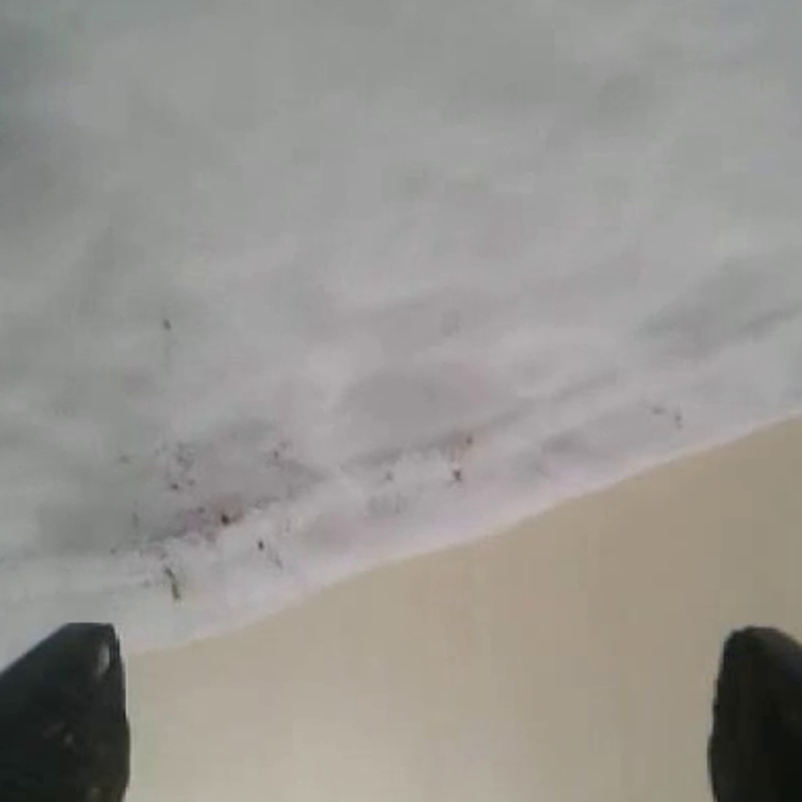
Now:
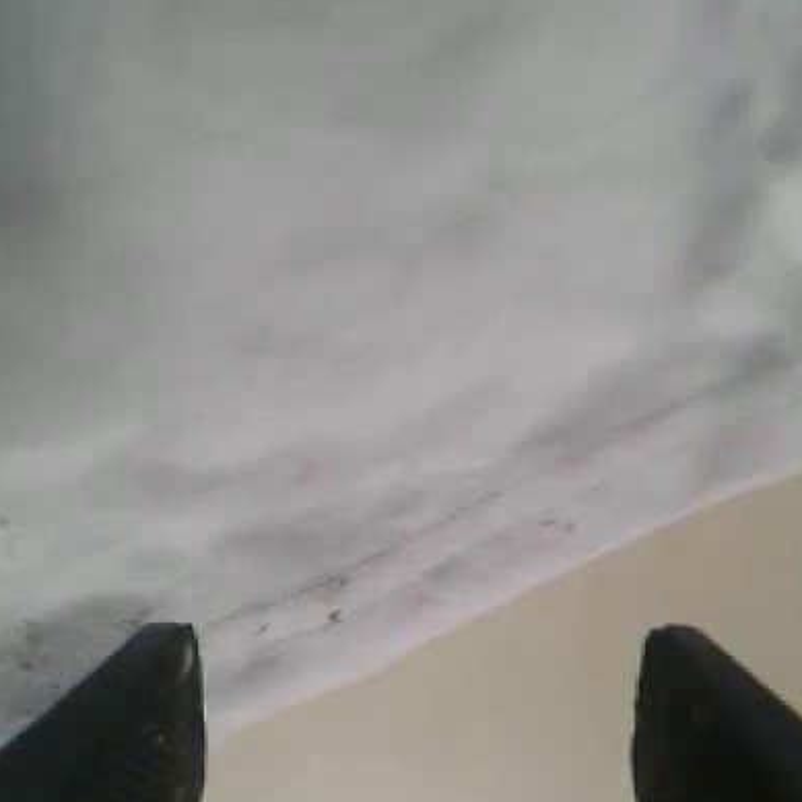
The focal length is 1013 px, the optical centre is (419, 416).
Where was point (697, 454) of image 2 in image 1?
out of view
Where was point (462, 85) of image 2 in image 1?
out of view
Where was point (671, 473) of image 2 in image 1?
[779, 376]
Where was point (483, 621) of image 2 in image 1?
[587, 498]
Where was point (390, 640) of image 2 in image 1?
[501, 504]
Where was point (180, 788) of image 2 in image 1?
on the gripper
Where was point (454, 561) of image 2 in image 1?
[571, 435]
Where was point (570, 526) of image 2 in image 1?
[679, 416]
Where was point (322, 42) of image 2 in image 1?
out of view
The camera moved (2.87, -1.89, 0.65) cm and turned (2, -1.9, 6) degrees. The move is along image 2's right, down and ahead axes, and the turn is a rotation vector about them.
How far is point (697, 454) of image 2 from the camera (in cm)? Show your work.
Same point in image 1: out of view, so can't triangulate
Depth ≈ 19.0 cm
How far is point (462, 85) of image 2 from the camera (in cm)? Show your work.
Same point in image 1: out of view, so can't triangulate
Depth ≈ 15.2 cm
